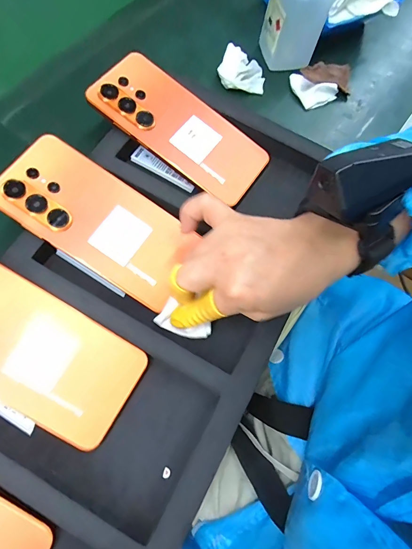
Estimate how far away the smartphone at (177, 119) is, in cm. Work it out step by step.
Edges: (104, 73), (251, 186)
Actual size across the line of sight ≈ 17.6 cm
Size in the image = √((251 − 104)² + (186 − 73)²) = 185 px
Focal length ≈ 320 px
Distance = focal length × actual size / size in the image = 320 × 17.6 / 185 = 30.4 cm
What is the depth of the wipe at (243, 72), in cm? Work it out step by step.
Edges: (231, 42), (231, 89)
Actual size across the line of sight ≈ 5.5 cm
Size in the image = 89 − 42 = 47 px
Distance = focal length × actual size / size in the image = 320 × 5.5 / 47 = 37.4 cm
